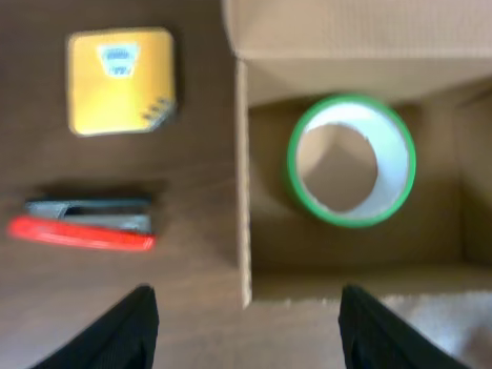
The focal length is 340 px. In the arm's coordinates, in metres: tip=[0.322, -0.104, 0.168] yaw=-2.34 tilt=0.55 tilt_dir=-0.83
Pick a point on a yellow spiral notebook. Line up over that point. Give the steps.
Yellow spiral notebook: pixel (120, 59)
Spot straight below the gripper: (244, 260)
Error right in the picture ≈ -0.097 m
Error up in the picture ≈ 0.144 m
Picture right, in the arm's axes = (cos(yaw), sin(yaw)) = (cos(-2.34), sin(-2.34)) = (-0.696, -0.718)
Picture up, in the arm's axes = (-sin(yaw), cos(yaw)) = (0.718, -0.696)
Move = error right * picture right + error up * picture up = -0.097 * (-0.696, -0.718) + 0.144 * (0.718, -0.696) = (0.171, -0.031) m
New position = tip + move = (0.322, -0.104) + (0.171, -0.031) = (0.493, -0.135) m
Length of the move = sqrt(0.171^2 + (-0.031)^2) = 0.174 m
Lined up to begin with (within 0.02 m)? 0.174 >= 0.02, so no
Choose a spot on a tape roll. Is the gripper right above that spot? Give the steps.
Tape roll: pixel (353, 111)
Spot straight below the gripper: (244, 260)
Error right in the picture ≈ 0.082 m
Error up in the picture ≈ 0.101 m
Picture right, in the arm's axes = (cos(yaw), sin(yaw)) = (cos(-2.34), sin(-2.34)) = (-0.696, -0.718)
Picture up, in the arm's axes = (-sin(yaw), cos(yaw)) = (0.718, -0.696)
Move = error right * picture right + error up * picture up = 0.082 * (-0.696, -0.718) + 0.101 * (0.718, -0.696) = (0.015, -0.129) m
New position = tip + move = (0.322, -0.104) + (0.015, -0.129) = (0.337, -0.233) m
Length of the move = sqrt(0.015^2 + (-0.129)^2) = 0.130 m
Lined up (within 0.02 m)? 0.130 >= 0.02, so no
